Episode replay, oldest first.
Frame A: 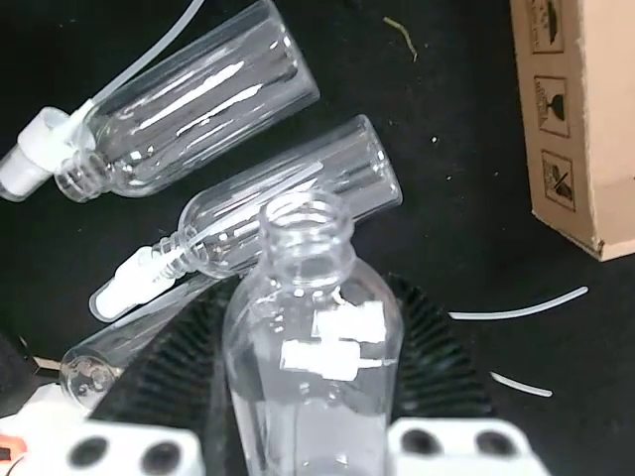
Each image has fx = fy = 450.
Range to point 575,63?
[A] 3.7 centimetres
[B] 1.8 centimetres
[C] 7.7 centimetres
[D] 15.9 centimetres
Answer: D
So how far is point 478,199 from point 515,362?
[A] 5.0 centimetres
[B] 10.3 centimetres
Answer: B
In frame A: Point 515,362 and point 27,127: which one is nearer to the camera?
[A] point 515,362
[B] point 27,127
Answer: B
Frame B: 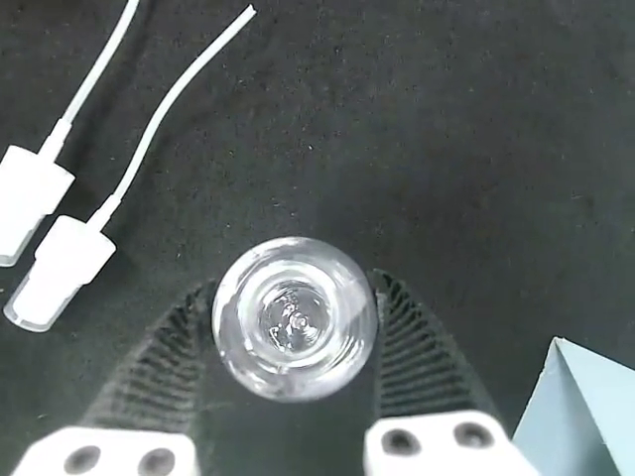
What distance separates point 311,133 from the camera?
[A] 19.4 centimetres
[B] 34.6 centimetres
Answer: A
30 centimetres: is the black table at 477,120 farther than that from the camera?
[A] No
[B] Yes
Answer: A
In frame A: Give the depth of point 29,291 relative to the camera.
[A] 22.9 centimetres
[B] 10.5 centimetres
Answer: A
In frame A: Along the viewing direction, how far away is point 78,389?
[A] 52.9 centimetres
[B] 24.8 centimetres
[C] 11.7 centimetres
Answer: B
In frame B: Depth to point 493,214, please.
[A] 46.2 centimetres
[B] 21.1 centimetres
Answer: B
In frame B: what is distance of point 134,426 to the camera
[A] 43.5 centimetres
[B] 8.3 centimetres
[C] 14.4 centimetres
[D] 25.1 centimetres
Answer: B
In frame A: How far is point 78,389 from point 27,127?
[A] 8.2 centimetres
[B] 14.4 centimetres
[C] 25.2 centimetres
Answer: B
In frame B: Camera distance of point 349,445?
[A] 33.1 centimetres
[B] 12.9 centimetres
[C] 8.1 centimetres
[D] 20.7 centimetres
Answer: D
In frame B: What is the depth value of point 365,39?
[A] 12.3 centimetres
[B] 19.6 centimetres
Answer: B
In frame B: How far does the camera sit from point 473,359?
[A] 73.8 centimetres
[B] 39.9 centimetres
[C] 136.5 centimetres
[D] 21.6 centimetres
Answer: D
